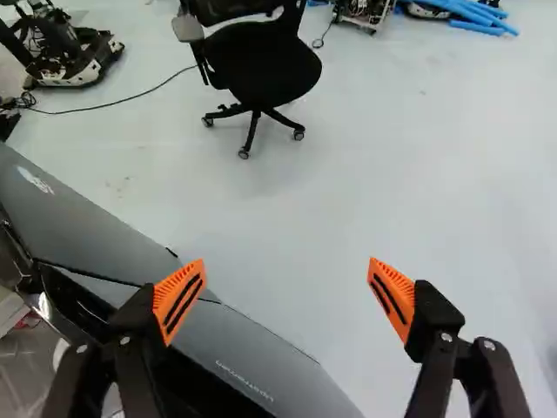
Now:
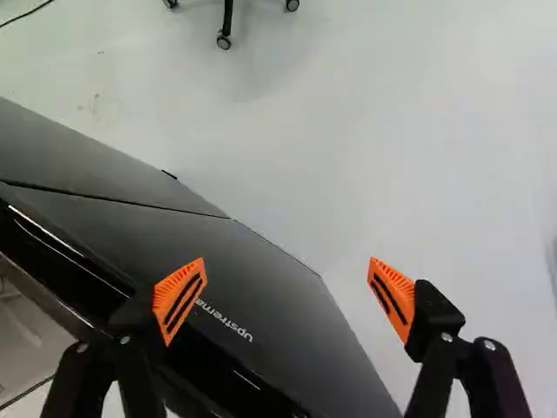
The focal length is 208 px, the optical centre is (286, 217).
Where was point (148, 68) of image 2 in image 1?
[178, 164]
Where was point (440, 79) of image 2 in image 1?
[414, 198]
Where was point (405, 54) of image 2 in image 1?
[383, 177]
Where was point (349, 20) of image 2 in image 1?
[340, 151]
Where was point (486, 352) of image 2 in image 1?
on the gripper
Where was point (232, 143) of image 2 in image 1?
[236, 230]
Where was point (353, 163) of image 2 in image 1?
[344, 259]
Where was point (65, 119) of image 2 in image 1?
[90, 192]
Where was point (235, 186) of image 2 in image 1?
[231, 271]
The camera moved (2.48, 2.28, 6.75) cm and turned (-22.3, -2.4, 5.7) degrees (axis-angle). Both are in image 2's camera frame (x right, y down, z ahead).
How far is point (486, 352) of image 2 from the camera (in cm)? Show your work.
Match in image 1: it moves with the camera, so can't triangulate
Depth by eye ≈ 9.6 cm
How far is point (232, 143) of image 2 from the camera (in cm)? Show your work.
Match in image 1: (236, 230)
Lens distortion: small
Corrected for the turn = (236, 230) rotated by (22.3, 2.4, -5.7) degrees = (240, 152)
Parallax in y = 152 - 143 = 9 px, too small to triangulate
Depth by eye ≈ 97.3 cm
